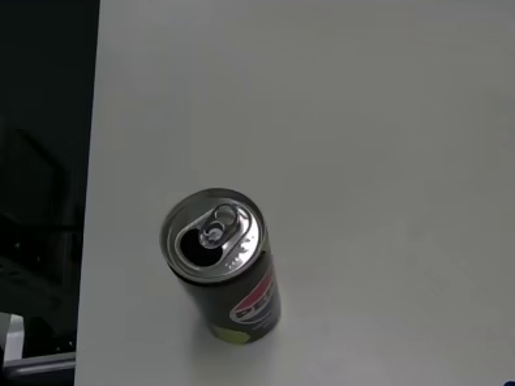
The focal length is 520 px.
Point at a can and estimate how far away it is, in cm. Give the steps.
Position in the image: (224, 267)
Opposite edges: (186, 286), (269, 245)
Apparent size = sqrt((269 - 186)^2 + (286 - 245)^2) = 93 px
Real size ≈ 4.4 cm
Distance from the camera = focal length * real size / apparent size = 520 * 4.4 / 93 = 24.6 cm
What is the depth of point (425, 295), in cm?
33.9
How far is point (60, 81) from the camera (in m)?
1.414
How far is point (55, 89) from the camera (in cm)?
140.0
